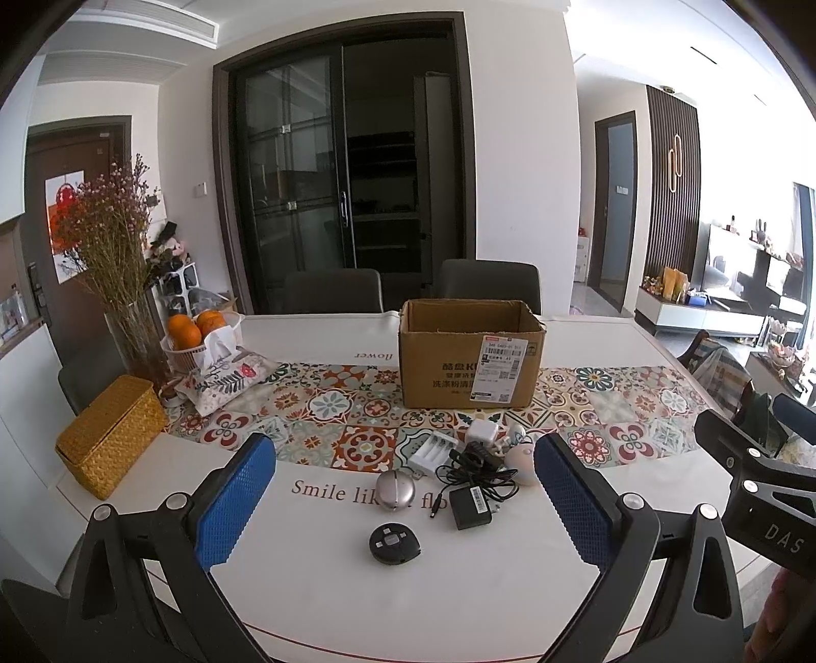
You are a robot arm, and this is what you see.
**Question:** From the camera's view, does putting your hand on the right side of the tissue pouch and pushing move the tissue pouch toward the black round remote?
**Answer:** no

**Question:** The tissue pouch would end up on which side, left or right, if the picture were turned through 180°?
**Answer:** right

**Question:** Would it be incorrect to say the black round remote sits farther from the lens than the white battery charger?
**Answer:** yes

